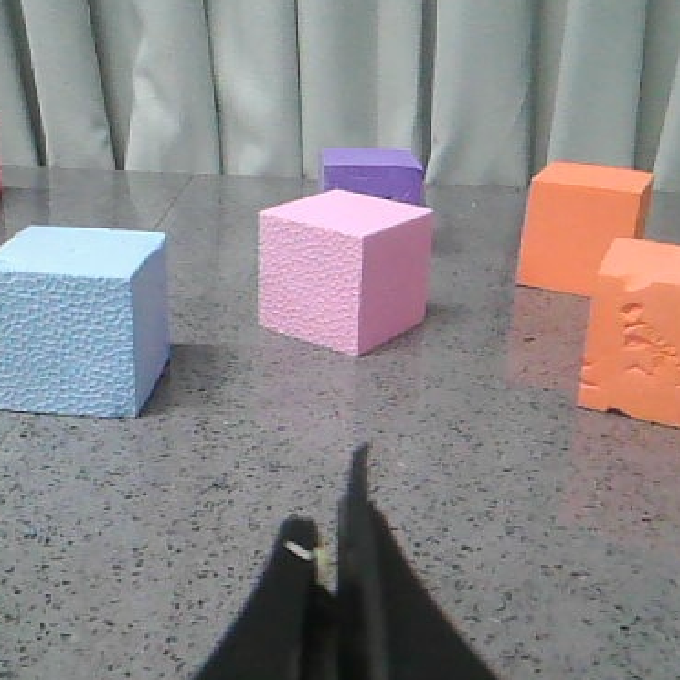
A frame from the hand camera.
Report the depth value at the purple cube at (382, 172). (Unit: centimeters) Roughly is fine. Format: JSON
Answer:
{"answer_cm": 54}
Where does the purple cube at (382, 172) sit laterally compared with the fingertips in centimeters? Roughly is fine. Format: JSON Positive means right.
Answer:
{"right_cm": 3}
